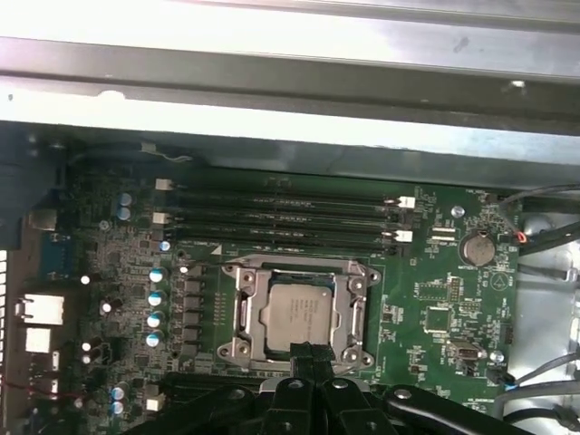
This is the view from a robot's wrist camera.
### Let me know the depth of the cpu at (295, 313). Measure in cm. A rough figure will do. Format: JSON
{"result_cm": 23}

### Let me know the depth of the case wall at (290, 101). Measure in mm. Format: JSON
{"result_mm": 84}

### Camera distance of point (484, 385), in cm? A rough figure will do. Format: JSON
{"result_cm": 24}

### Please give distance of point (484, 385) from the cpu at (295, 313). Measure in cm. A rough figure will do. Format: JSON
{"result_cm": 14}

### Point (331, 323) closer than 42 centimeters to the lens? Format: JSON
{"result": true}

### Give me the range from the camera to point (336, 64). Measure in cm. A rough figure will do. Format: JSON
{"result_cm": 8}

